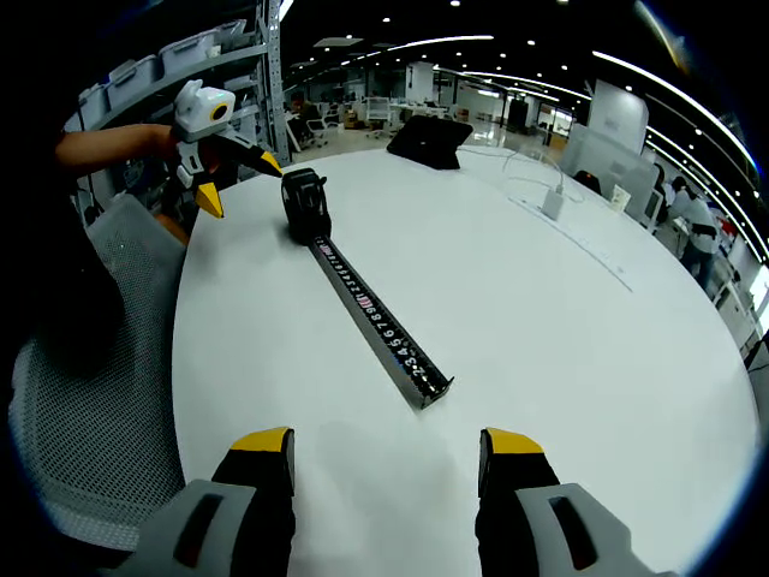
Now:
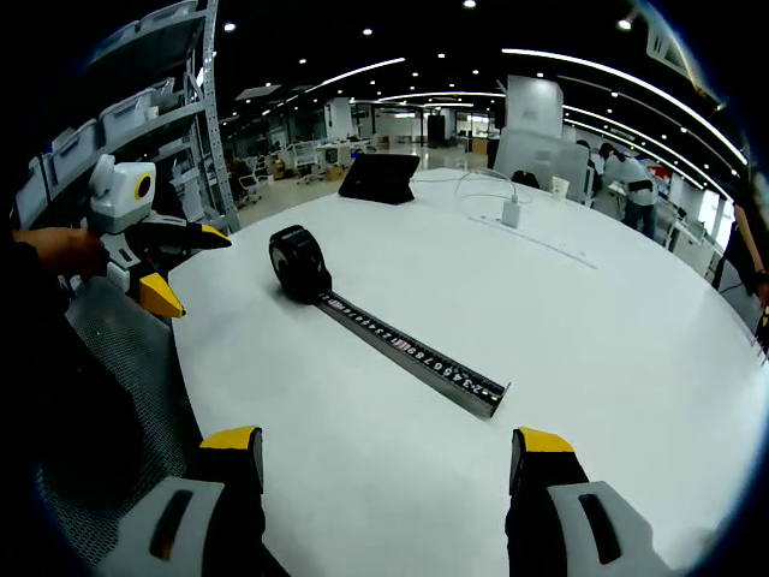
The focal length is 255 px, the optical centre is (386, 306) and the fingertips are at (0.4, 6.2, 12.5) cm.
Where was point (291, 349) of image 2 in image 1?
[270, 282]
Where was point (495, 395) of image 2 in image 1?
[434, 386]
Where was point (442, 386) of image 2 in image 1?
[386, 357]
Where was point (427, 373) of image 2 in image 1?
[375, 337]
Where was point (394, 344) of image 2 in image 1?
[358, 299]
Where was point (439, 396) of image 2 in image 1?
[380, 366]
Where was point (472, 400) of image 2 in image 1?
[408, 383]
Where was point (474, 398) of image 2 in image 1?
[409, 381]
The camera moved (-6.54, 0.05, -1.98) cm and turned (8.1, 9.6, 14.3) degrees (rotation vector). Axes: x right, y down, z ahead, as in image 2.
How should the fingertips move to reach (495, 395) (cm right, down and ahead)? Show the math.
Match in image 1: (434, 386)
Lens distortion: too large to triangulate
Estimated depth ≈ 17.9 cm
Right of the camera ≈ 8.5 cm
Down from the camera ≈ 7.0 cm
From the fingertips = (right, down, depth) - fingertips = (8.5, 7.0, 17.9) - (0.4, 6.2, 12.5) = (8.1, 0.8, 5.4) cm
Between the fingers? no
